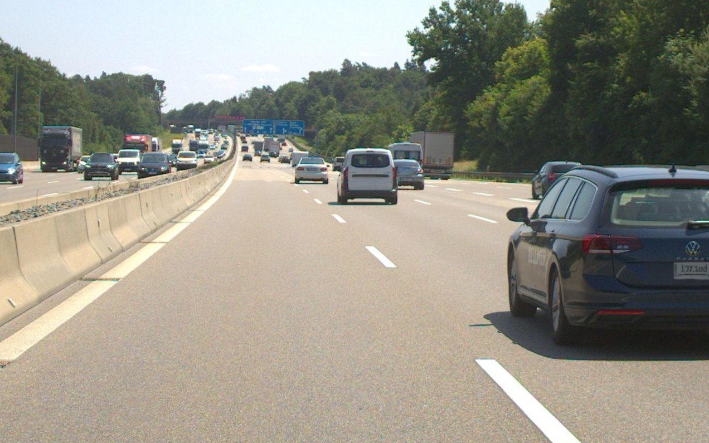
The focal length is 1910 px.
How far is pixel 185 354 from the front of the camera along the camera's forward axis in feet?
49.0

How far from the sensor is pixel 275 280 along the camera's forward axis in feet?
78.1

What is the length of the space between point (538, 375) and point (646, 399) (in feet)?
4.58

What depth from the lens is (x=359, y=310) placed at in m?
19.1

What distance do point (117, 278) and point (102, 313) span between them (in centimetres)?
516

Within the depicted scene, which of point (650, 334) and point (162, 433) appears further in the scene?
point (650, 334)

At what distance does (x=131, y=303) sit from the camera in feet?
64.6

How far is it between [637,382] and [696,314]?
0.62 meters

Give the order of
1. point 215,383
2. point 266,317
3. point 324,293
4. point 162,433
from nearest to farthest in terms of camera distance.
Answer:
point 162,433 → point 215,383 → point 266,317 → point 324,293

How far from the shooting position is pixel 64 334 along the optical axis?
16.5 meters

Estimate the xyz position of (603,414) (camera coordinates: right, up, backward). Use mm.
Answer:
(1494, -1146, -11502)

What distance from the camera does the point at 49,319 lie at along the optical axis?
700 inches

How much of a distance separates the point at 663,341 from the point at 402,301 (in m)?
7.45

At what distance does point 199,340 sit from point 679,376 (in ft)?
14.3

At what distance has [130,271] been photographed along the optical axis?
82.4 ft

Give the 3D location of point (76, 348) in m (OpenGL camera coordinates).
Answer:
(-2.24, -1.01, -15.31)

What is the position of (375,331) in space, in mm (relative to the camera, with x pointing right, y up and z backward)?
(183, -962, -16842)

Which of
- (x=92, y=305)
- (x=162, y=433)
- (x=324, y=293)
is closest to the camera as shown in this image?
(x=162, y=433)

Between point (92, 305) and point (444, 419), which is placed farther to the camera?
point (92, 305)

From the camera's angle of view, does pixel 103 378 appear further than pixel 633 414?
Yes

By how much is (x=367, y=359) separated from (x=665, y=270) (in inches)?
101

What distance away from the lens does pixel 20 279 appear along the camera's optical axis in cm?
1837

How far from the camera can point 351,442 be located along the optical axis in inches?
414
